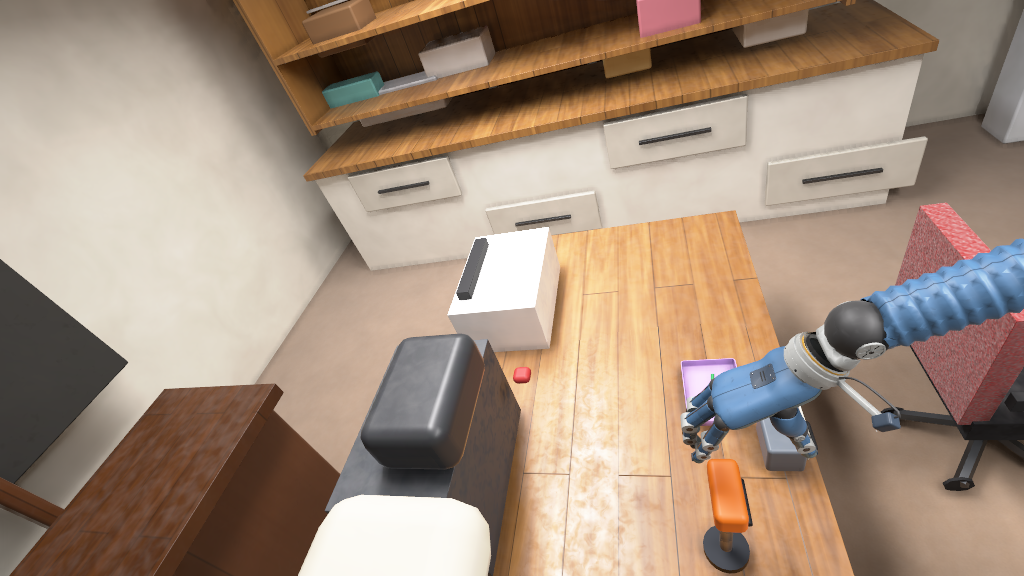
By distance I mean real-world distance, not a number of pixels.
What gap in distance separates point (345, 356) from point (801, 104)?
3157mm

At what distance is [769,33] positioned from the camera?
8.592ft

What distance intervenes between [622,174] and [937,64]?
220.2 cm

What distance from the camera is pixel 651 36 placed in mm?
2607

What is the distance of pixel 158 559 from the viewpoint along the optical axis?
1.39 meters

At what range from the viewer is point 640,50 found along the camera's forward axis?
2.80 meters

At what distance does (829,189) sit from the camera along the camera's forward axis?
2.82 m

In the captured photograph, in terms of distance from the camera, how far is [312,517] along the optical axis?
2.05m

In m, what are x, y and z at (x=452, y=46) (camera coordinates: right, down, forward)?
(-0.388, -1.575, 3.073)

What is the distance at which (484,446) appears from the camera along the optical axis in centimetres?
125.0

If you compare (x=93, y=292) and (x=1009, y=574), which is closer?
(x=1009, y=574)

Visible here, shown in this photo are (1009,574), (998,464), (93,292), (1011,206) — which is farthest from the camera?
(1011,206)

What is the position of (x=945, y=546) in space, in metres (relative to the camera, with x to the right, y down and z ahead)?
(1.466, 0.874, 1.594)

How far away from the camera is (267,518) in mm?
1830

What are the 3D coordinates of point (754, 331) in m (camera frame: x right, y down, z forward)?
(0.796, 0.143, 1.547)

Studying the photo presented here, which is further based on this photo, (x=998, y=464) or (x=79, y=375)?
(x=79, y=375)

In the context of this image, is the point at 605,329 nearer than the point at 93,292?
Yes

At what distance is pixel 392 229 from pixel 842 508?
3.12m

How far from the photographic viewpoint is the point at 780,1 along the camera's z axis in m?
2.44

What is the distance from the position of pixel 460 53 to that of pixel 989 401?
3068 mm

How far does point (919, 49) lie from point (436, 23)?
275.9 cm

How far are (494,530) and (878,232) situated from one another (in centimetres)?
276.6

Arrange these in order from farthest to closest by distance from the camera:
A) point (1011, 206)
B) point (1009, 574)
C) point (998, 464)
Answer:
point (1011, 206) → point (998, 464) → point (1009, 574)
